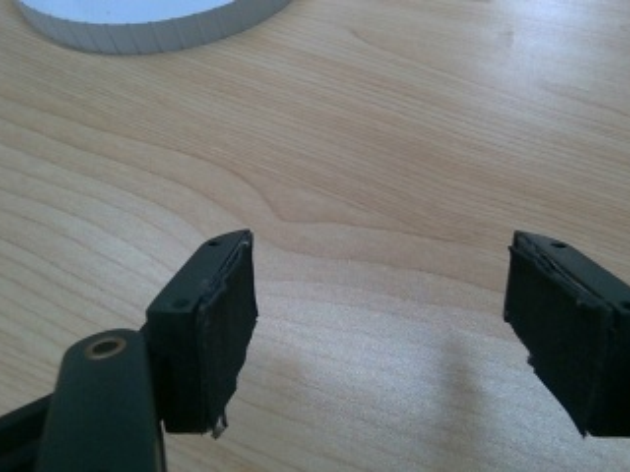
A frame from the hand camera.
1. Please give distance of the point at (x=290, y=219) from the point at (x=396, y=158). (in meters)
0.048 m
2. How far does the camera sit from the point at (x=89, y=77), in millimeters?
203 mm
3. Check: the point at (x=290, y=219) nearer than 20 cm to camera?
Yes
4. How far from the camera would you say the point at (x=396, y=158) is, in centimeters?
16.5 cm
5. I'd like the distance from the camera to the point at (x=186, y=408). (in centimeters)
7.0 cm
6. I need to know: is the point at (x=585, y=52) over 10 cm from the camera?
Yes
